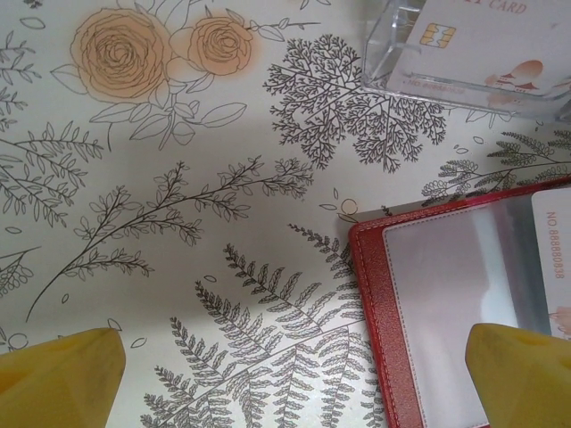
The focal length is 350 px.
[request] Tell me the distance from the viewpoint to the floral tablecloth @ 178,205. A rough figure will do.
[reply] Close to 15 cm.
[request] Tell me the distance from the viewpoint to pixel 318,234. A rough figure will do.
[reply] Close to 15 cm.
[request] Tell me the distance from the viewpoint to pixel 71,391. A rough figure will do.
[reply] Close to 7 cm.
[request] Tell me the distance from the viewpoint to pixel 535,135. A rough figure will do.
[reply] Close to 17 cm.
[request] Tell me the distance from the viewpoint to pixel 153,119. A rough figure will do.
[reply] Close to 15 cm.
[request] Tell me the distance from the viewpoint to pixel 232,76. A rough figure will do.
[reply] Close to 15 cm.
